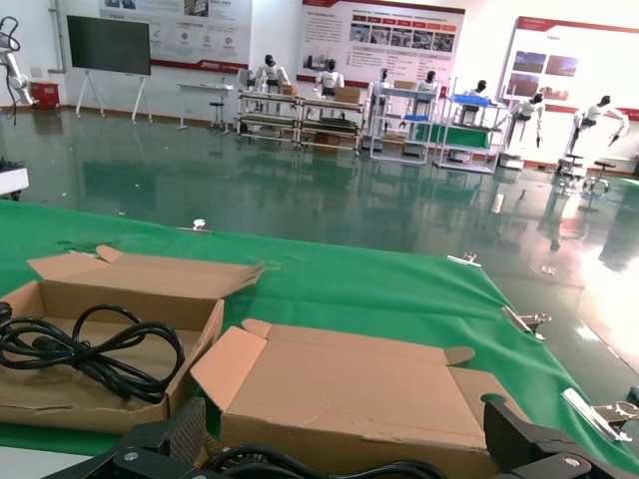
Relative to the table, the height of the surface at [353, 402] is 3.7 cm.
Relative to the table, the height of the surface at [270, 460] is 4.6 cm.
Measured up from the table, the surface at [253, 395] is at 3.8 cm.
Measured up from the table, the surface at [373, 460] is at 2.8 cm.
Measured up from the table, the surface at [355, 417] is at 4.1 cm.
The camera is 30.8 cm above the table.
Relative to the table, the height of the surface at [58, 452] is 0.0 cm.
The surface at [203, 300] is 4.4 cm above the table.
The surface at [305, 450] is 2.8 cm above the table.
